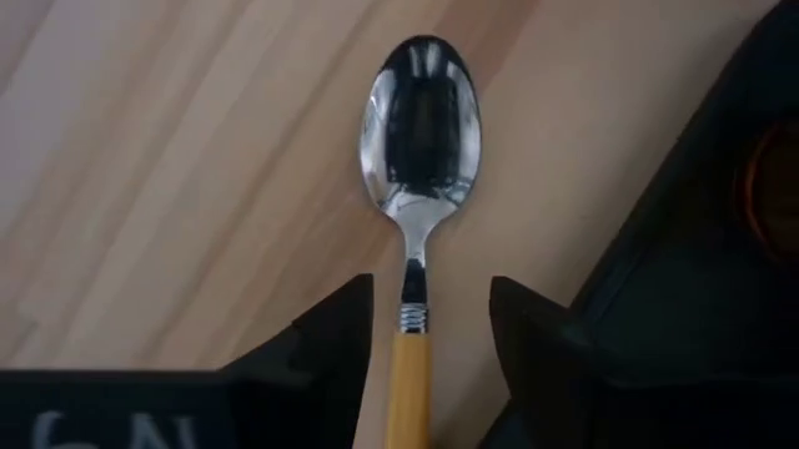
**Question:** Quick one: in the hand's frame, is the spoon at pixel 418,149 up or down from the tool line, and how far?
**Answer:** Move the gripper 0.035 meters up.

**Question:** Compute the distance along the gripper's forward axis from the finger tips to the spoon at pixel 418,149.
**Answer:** Still 0.036 meters.

